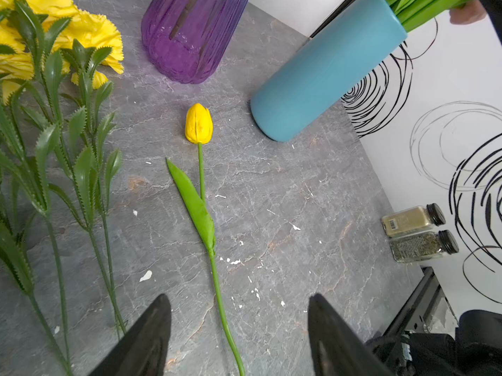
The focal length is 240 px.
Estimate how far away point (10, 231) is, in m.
0.157
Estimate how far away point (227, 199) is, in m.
0.296
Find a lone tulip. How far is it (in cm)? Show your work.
Position in the image: (198, 124)
Edges: (197, 143), (201, 105)
Apparent span = sqrt((201 - 197)**2 + (143 - 105)**2) = 38 px
Real span ~ 4.4 cm
Depth = focal length * real span / apparent span = 240 * 4.4 / 38 = 27.8 cm
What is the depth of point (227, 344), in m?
0.226
